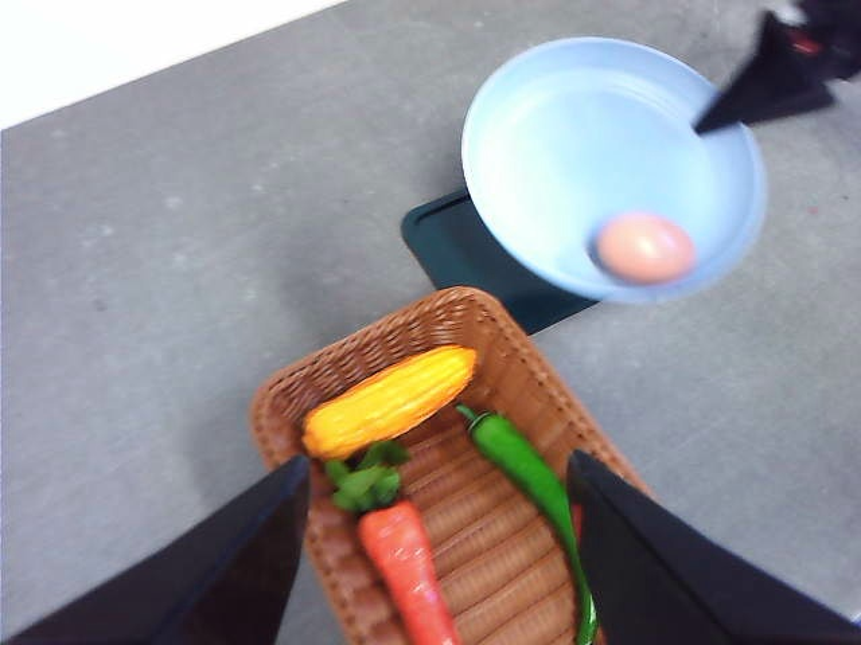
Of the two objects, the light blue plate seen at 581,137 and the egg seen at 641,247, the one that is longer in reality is the light blue plate.
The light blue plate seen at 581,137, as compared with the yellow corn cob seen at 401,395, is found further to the right in the image.
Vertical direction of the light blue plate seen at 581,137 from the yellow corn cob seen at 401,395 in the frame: up
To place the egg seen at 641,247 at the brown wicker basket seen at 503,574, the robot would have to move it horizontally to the left in the image.
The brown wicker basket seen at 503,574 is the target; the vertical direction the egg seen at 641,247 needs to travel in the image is down.
